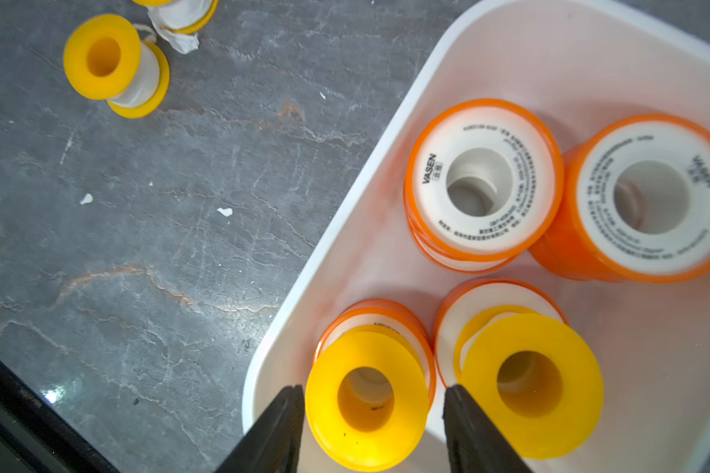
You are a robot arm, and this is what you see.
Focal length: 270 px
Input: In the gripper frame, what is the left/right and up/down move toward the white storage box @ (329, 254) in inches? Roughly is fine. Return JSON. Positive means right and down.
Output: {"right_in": -1, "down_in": -1}
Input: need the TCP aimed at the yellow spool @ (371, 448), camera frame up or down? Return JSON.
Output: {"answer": "down"}
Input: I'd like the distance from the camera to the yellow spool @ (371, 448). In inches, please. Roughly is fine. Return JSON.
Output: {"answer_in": 5}
